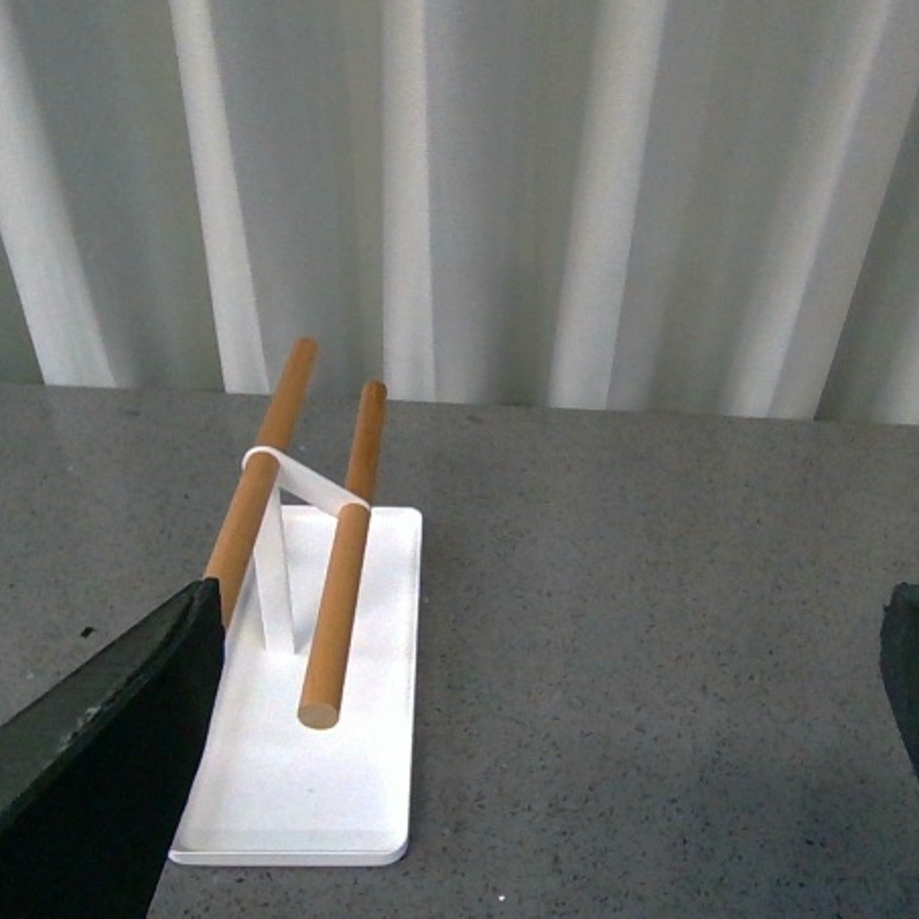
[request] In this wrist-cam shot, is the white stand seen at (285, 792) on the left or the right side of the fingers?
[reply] left
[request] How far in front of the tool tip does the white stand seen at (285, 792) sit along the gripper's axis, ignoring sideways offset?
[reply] 16.9 cm
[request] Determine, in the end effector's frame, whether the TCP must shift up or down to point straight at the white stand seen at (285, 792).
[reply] down
